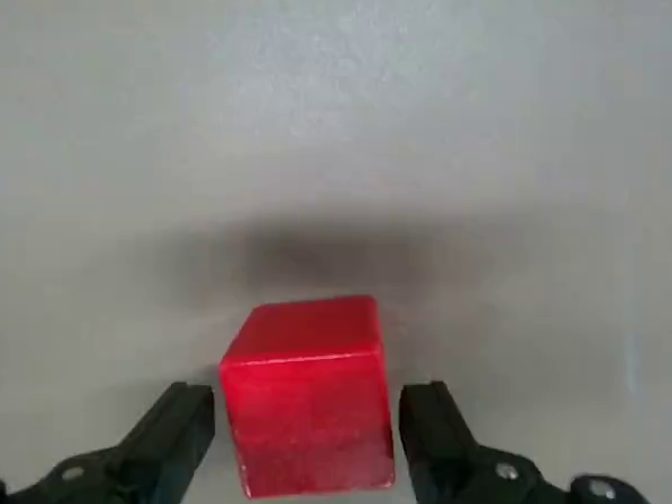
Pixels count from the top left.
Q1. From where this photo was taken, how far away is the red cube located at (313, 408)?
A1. approximately 4.7 inches

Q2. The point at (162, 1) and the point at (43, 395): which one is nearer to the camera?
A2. the point at (162, 1)

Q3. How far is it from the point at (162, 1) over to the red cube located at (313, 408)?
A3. approximately 5.7 inches

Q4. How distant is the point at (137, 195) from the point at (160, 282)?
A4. approximately 1.4 inches

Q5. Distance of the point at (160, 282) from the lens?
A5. approximately 6.7 inches

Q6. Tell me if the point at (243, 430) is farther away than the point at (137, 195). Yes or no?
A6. no

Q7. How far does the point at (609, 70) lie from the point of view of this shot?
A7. approximately 6.0 inches

